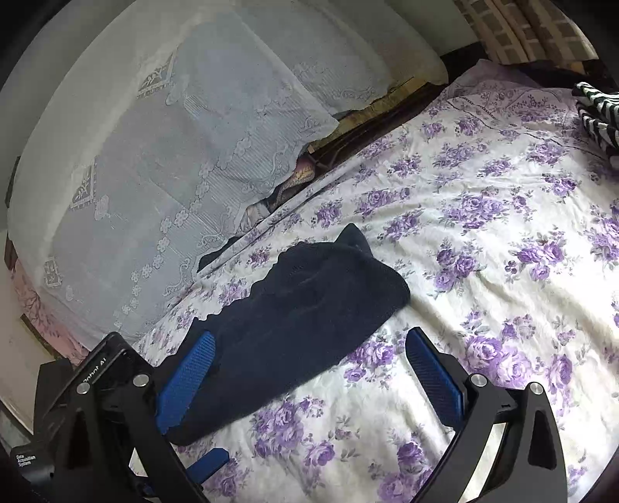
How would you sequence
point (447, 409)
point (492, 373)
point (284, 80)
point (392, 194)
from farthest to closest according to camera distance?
1. point (284, 80)
2. point (392, 194)
3. point (492, 373)
4. point (447, 409)

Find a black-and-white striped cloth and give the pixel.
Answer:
[597,116]

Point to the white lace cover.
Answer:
[163,163]

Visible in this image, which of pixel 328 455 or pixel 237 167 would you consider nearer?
pixel 328 455

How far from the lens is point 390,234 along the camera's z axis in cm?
26.6

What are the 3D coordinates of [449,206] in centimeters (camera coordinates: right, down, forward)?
(15.2, -6.2, 22.4)

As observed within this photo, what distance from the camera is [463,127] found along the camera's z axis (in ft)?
0.998

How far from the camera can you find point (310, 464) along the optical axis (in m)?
0.115

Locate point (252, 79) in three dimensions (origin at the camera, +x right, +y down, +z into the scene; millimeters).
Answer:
(-146, -462, 451)

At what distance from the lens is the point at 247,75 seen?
1.464 ft

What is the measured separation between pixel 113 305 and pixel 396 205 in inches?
38.76

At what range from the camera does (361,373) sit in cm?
15.5

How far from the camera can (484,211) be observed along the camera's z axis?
0.184 metres

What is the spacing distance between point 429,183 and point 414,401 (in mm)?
270

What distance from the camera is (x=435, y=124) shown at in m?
0.332

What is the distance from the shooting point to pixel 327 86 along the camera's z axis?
0.471 metres

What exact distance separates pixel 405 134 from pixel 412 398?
1.366ft

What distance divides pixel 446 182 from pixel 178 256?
2.364 ft

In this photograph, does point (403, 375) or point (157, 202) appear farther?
point (157, 202)
